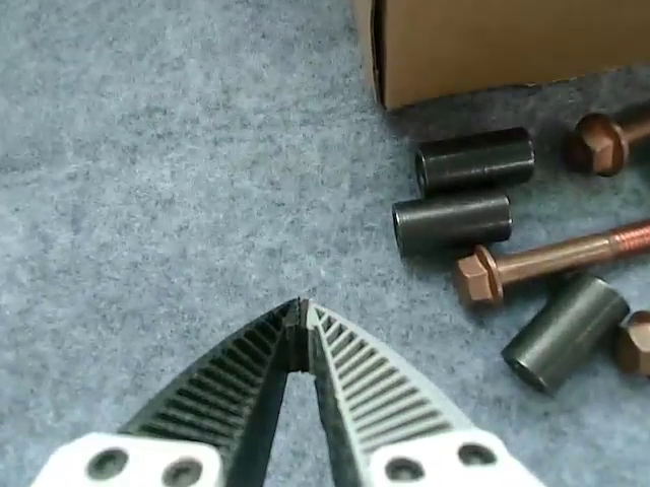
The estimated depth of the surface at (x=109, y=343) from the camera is 151 mm.
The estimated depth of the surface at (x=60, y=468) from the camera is 68 mm.
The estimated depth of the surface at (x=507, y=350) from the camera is 131 mm.
